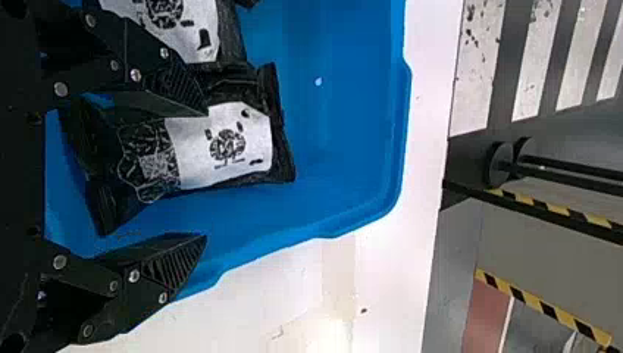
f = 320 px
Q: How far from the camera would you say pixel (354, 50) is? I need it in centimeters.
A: ~25.0 cm
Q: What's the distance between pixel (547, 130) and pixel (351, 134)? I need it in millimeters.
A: ~2987 mm
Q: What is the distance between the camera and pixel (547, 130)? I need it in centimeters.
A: ~256.6 cm
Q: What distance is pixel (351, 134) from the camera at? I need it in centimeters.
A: ~27.2 cm
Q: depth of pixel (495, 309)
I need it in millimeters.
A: ~2883 mm
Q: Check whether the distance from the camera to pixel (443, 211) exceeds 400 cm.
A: no
